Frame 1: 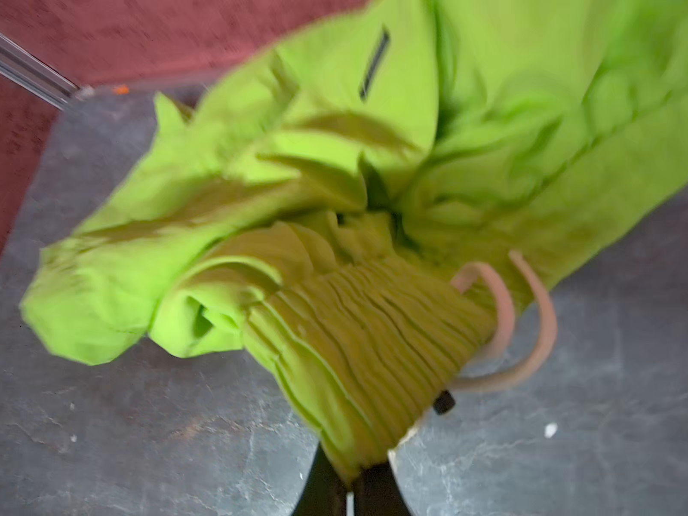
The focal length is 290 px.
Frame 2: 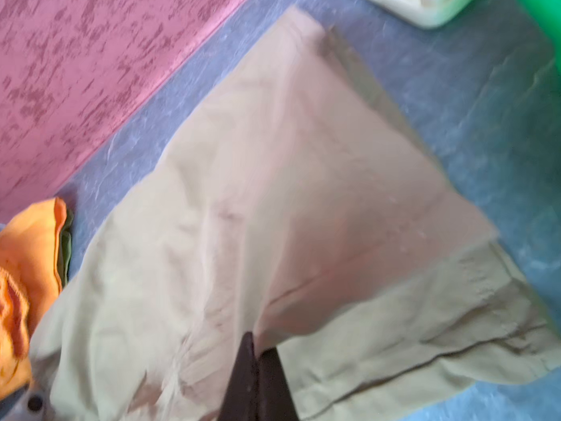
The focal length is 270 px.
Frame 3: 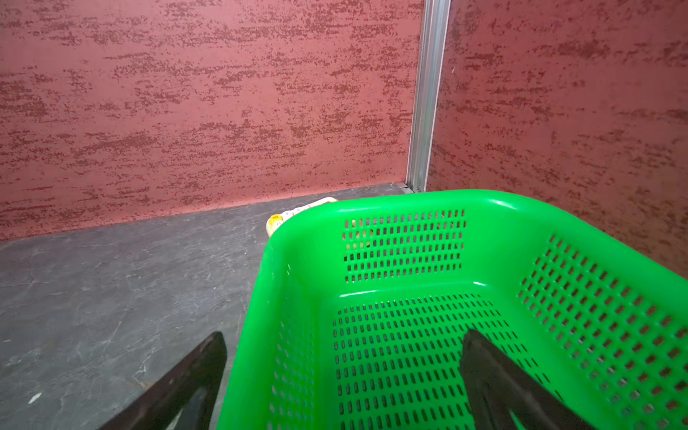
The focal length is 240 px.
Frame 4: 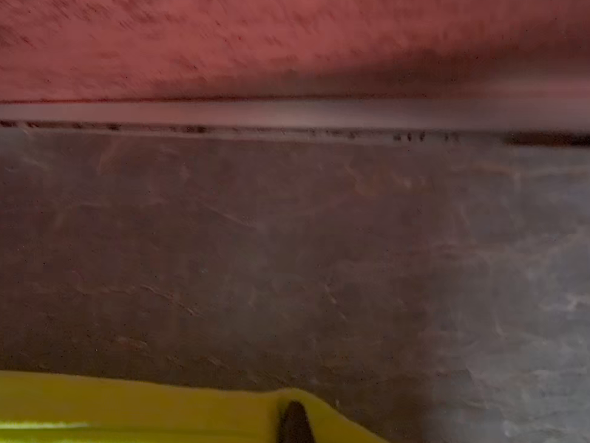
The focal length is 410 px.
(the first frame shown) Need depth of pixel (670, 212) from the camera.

About 18.2 cm

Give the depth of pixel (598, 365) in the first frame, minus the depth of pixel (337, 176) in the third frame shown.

-33.9 cm

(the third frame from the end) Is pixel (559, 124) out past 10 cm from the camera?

Yes

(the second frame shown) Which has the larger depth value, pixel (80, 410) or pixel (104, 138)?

Pixel (104, 138)

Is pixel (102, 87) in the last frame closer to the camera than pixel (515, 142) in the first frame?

No

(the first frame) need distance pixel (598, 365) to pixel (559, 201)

About 9.7 cm

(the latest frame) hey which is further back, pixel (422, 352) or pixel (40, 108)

Pixel (40, 108)

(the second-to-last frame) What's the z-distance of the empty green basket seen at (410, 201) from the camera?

About 23.4 cm

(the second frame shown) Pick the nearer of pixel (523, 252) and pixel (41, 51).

Pixel (523, 252)

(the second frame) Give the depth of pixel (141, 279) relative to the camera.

About 29.5 cm

